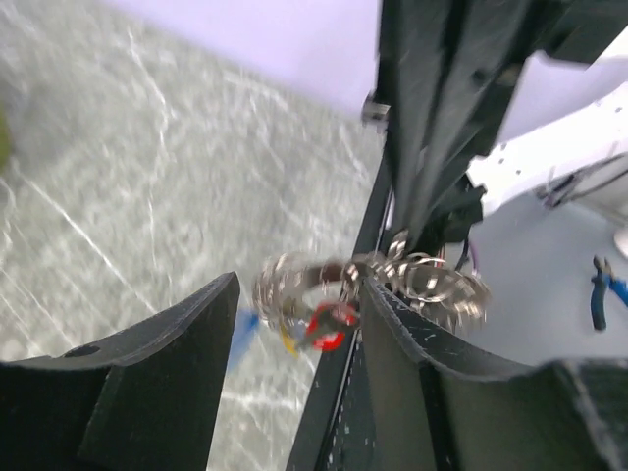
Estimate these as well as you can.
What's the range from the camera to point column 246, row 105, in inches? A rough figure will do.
Its depth is about 25in.
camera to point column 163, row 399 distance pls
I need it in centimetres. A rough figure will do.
Maybe 8cm.
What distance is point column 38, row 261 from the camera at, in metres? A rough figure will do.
Somewhere near 0.40m.
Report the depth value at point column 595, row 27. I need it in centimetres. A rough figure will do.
Maybe 23cm.
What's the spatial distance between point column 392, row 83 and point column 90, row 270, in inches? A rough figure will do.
Just about 15in.
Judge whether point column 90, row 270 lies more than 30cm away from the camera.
yep
